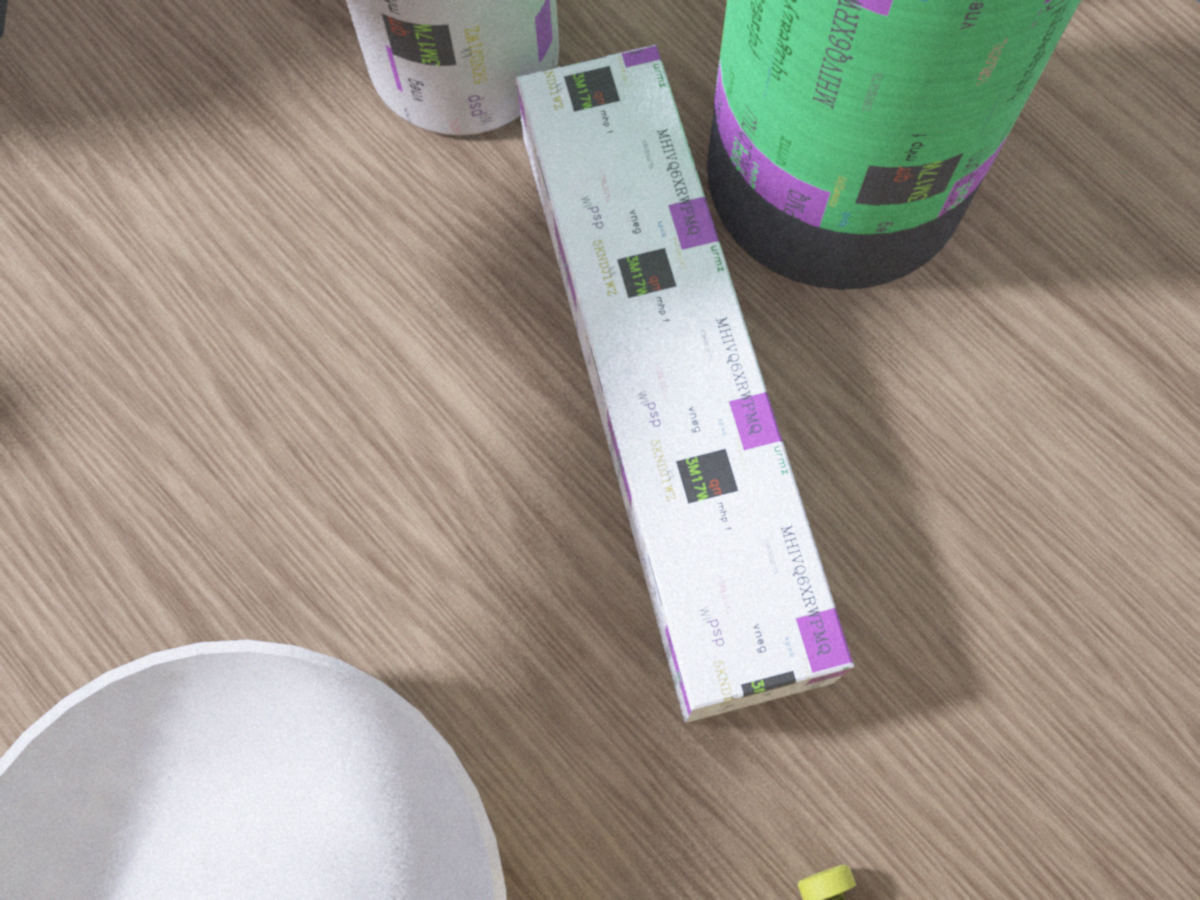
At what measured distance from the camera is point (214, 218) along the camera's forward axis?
43.5cm

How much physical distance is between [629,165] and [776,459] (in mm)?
102

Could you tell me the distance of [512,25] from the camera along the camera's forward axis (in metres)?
0.393

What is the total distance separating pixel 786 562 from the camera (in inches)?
14.12

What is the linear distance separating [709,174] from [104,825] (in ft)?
0.891

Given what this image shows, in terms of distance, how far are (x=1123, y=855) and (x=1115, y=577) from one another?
0.081 metres

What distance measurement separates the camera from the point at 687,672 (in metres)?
0.350

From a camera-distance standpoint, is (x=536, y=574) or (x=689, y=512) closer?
(x=689, y=512)

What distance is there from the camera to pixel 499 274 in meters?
0.427

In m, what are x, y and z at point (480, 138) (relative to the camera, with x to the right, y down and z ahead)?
(-0.041, -0.106, 0.442)

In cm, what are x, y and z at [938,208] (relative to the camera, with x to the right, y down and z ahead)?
(9.9, -7.1, 38.0)

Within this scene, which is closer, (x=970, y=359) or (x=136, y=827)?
(x=136, y=827)

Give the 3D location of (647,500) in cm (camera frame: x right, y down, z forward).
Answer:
(1.3, 1.4, 36.4)

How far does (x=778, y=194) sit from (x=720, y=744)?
16.2 centimetres

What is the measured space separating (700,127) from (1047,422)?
150 mm

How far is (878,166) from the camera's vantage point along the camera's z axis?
1.144 ft

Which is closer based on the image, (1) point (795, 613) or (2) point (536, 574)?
(1) point (795, 613)

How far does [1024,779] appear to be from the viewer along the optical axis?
37.8 cm

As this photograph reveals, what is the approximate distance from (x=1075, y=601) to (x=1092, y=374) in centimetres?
7.4

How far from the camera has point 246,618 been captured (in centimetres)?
39.4

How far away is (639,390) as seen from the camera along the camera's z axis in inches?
14.73
